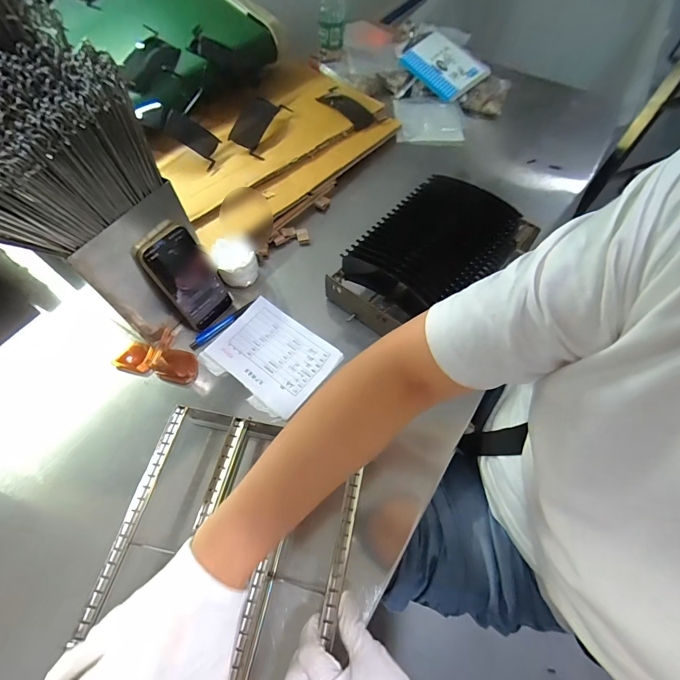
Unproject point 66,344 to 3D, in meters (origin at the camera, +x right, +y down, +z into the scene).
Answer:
(-0.569, 0.008, 0.743)

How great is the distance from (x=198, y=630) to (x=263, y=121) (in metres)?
0.923

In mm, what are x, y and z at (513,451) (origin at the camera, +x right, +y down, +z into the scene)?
(204, 131, 420)

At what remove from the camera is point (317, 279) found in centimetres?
66.7

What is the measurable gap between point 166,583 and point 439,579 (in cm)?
31.4

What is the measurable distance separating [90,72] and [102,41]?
2.382 feet

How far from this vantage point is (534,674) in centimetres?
95.5

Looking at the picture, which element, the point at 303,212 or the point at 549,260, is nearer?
the point at 549,260

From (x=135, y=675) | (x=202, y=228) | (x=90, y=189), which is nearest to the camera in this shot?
(x=135, y=675)

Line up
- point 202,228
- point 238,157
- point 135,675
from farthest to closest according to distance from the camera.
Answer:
point 238,157, point 202,228, point 135,675

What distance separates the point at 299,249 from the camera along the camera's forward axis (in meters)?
0.661

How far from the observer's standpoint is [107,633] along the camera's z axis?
0.292 metres

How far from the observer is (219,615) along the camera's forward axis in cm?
27.7

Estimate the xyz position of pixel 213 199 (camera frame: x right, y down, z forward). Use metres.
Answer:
(-0.230, -0.256, 0.651)

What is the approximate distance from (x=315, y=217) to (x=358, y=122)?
0.364 metres

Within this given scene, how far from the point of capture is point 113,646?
11.12 inches

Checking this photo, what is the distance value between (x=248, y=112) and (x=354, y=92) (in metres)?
0.268

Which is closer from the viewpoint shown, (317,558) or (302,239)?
(317,558)

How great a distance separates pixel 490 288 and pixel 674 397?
11.9 centimetres

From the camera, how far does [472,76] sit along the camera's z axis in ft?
2.859

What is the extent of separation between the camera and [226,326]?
569 mm

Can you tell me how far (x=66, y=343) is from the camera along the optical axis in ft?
2.432

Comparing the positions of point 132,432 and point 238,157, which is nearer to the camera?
point 132,432
